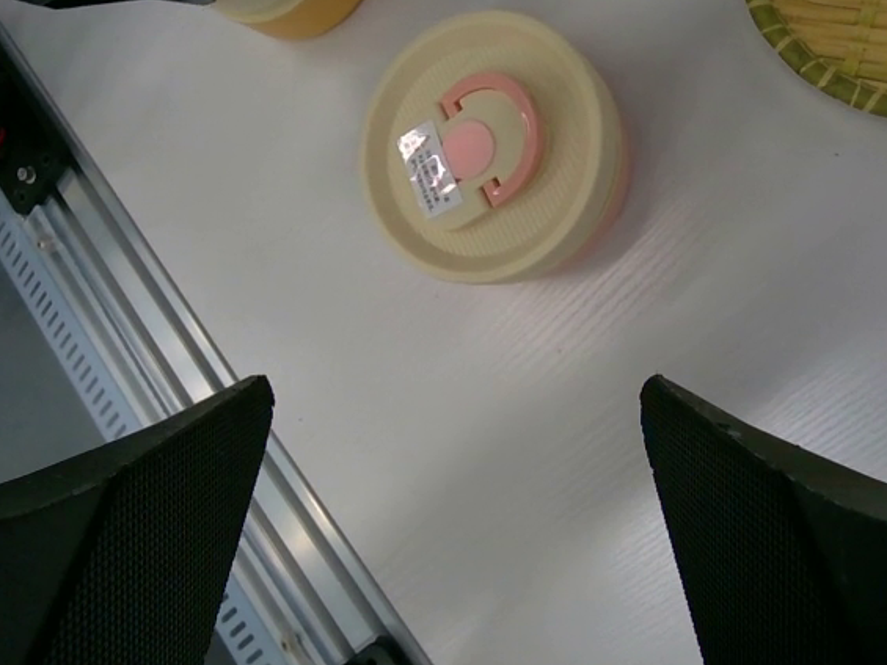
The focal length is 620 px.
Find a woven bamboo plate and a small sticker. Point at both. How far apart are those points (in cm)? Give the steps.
Woven bamboo plate: at (861, 5), depth: about 24.9 cm
Small sticker: at (421, 146), depth: about 27.0 cm
Offset across the image: about 18.9 cm
Depth offset = 27.0 - 24.9 = 2.1 cm
Total distance = sqrt(offset across the image^2 + depth offset^2) = sqrt(18.9^2 + 2.1^2) = 19.0 cm
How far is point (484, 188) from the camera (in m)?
0.259
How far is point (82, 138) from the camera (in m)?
0.462
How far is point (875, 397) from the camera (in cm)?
26.2
